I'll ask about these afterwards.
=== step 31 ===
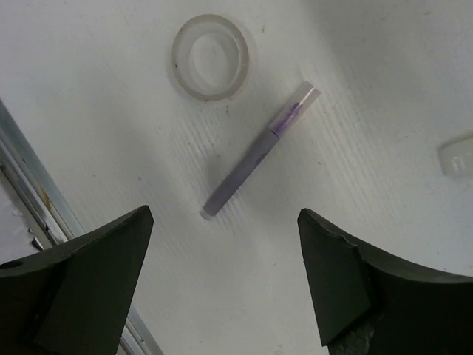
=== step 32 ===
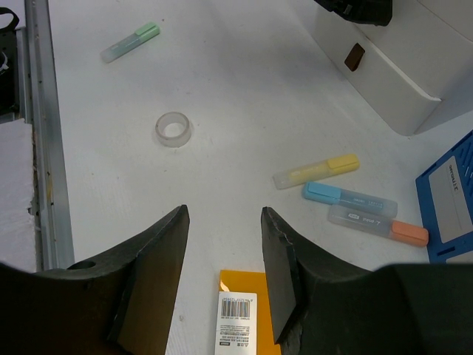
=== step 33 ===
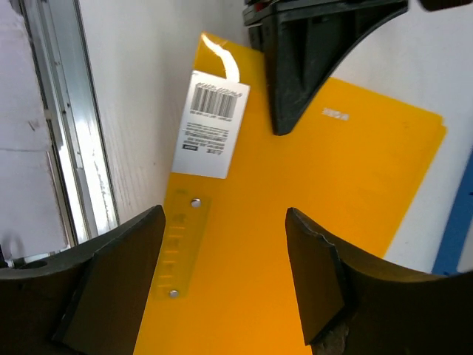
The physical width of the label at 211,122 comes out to 41 mm.
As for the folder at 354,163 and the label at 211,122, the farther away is the folder.
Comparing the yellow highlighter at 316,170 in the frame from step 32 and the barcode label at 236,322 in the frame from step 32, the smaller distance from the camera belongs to the barcode label.
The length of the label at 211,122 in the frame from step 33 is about 71 mm.
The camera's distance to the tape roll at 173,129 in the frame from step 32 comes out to 432 mm.
